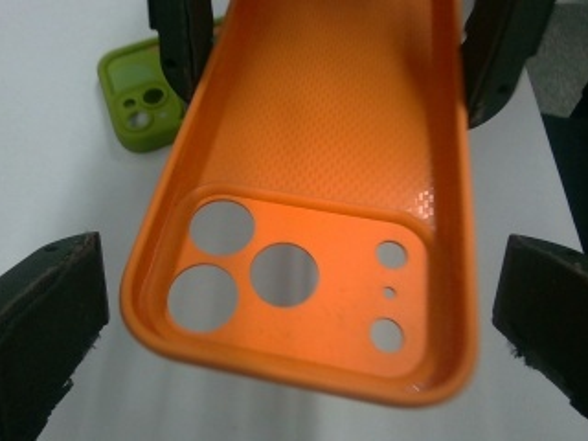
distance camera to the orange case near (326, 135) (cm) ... 11.6
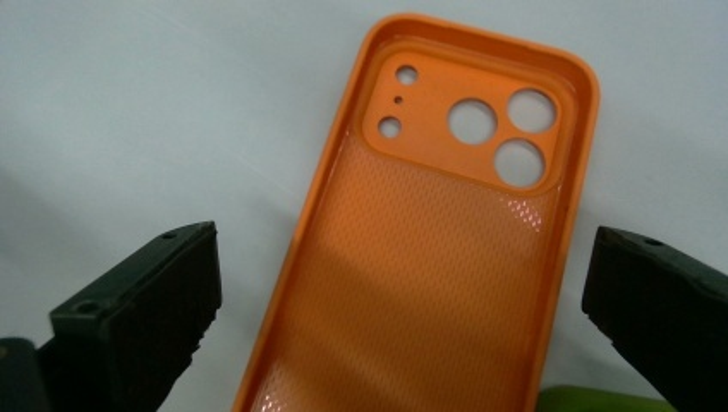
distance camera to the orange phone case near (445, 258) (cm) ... 11.6
